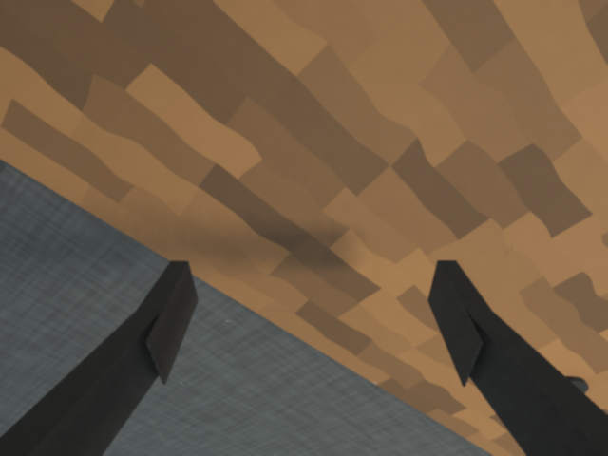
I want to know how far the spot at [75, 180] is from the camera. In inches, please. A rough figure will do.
around 5 in
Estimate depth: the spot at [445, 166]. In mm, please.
around 120 mm
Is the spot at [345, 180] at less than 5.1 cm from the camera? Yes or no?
no
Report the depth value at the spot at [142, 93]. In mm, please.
around 108 mm
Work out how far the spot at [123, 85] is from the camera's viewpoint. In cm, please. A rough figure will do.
around 11 cm
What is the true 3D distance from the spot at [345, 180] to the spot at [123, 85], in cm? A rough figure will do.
around 8 cm
